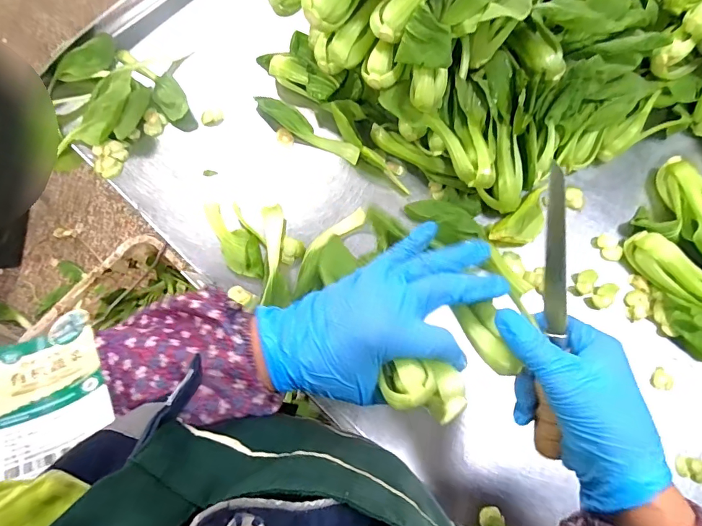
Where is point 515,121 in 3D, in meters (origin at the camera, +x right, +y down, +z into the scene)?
(0.185, -0.159, 0.478)

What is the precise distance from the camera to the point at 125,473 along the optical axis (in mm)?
154

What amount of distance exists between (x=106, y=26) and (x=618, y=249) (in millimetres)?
722

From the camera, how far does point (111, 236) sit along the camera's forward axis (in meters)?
1.518

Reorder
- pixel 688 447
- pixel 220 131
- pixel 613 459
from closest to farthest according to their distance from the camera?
pixel 613 459 < pixel 688 447 < pixel 220 131

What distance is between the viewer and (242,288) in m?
0.479

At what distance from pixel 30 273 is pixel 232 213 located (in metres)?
1.428

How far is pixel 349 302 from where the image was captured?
27.8 centimetres

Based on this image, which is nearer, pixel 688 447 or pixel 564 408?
pixel 564 408

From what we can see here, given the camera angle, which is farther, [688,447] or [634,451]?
[688,447]

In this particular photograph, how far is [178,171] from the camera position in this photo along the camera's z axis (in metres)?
0.536

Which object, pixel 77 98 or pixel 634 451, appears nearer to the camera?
pixel 634 451

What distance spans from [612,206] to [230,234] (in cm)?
46.5

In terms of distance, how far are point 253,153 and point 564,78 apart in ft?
1.237

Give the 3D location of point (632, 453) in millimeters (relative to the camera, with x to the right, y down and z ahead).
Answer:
(162, 110, 245)

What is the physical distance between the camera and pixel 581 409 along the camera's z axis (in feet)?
0.837

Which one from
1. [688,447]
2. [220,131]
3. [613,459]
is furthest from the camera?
[220,131]

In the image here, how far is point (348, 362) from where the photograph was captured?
266 millimetres

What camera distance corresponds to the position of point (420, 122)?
478 millimetres

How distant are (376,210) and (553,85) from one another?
0.281 metres

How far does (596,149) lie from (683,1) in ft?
0.603

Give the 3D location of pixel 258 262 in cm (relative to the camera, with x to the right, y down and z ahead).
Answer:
(-10.4, -0.1, 47.6)

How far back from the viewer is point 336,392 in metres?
0.278
